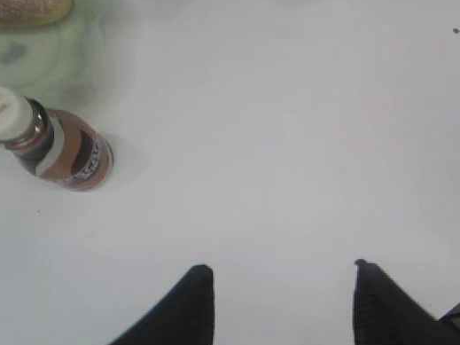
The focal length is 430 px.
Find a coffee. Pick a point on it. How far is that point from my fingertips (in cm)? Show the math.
Where the fingertips would meet: pixel (284, 295), depth ≈ 12.0 cm
Coffee: pixel (58, 146), depth ≈ 31.7 cm
Forward = object depth − fingertip depth = 31.7 − 12.0 = 19.7 cm
Right of the fingertips ≈ -15.9 cm
Down from the fingertips ≈ -5.6 cm
Straight-line distance = √(forward² + right² + down²) = √(19.7² + (-15.9)² + (-5.6)²) = 25.9 cm
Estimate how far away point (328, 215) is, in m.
0.438
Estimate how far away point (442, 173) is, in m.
0.457
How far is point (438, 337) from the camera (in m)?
0.082
